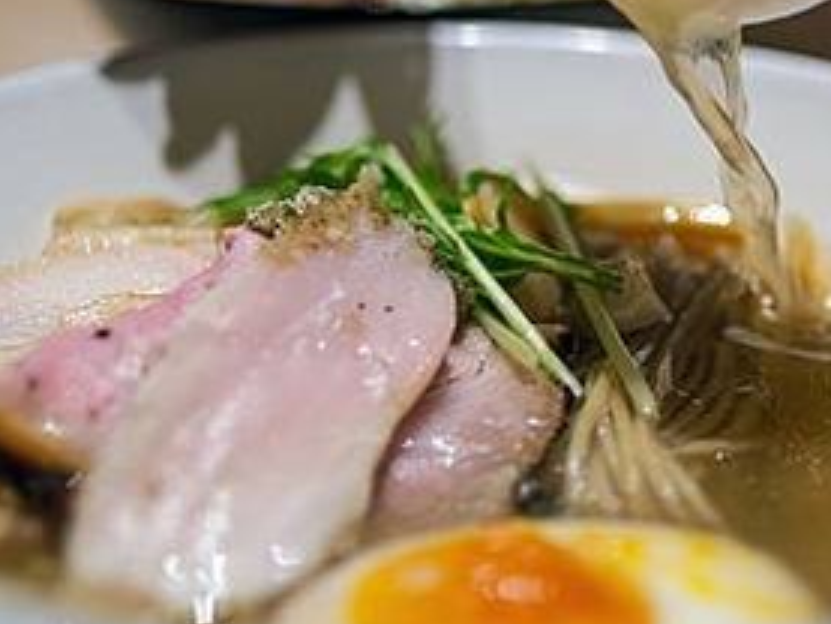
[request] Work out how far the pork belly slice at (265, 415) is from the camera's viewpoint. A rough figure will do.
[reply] I'd estimate 13 in.
